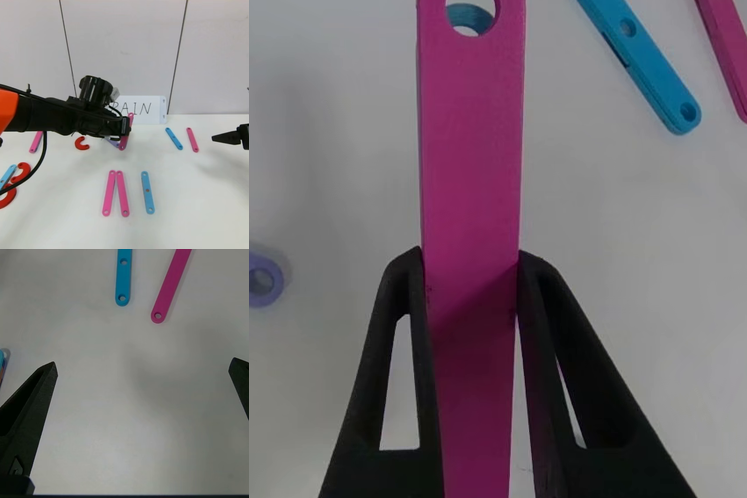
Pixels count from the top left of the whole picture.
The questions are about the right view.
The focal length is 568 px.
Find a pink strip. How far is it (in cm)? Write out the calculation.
Pixel: (471, 158)
Endpoints: (424, 264), (518, 264)
Span in the image = 518 − 424 = 94 px
Real span ≈ 2.0 cm
Depth = focal length × real span ÷ span in the image = 568 × 2.0 ÷ 94 = 12.1 cm
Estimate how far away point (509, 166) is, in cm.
11.4
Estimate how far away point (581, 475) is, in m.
0.075
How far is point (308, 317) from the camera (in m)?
0.212
